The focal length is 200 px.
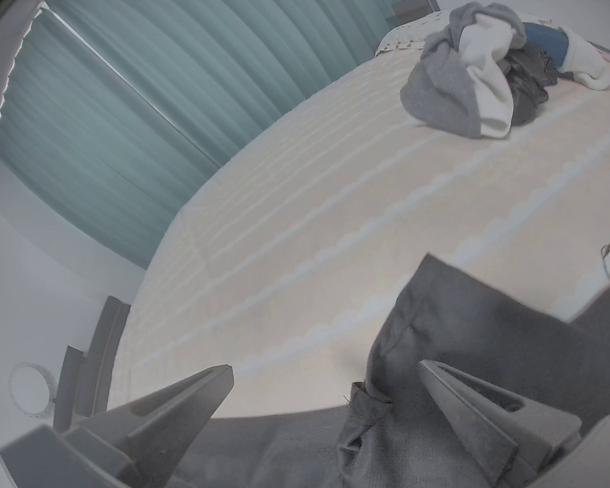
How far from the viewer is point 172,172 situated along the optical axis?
56.35 inches

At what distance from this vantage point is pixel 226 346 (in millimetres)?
227

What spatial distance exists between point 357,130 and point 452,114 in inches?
7.62

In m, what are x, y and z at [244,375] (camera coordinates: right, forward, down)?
(-0.067, 0.185, 0.137)

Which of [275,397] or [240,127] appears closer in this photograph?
[275,397]

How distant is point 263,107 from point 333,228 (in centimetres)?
138.4

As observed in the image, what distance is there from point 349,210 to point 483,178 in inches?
5.70

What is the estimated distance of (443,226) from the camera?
150 millimetres

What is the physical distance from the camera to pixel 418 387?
9.1 centimetres

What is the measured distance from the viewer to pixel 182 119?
1188 millimetres

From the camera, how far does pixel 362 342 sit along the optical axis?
137 millimetres

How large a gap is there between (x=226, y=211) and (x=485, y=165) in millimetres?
536

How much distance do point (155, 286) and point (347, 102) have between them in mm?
866

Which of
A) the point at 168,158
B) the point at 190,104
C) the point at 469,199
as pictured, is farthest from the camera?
the point at 168,158

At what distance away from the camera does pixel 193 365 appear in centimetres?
24.7

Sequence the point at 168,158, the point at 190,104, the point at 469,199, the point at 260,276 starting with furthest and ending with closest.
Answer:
1. the point at 168,158
2. the point at 190,104
3. the point at 260,276
4. the point at 469,199

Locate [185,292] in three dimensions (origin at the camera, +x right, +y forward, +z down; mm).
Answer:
(-260, 399, 100)

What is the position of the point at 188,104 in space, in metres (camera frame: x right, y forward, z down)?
(-0.783, 1.133, -0.946)

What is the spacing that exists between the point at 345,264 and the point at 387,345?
0.284ft

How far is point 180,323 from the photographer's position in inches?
13.49

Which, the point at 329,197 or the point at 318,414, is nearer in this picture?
the point at 318,414

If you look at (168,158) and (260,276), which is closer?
(260,276)

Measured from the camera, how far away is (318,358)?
0.150 metres
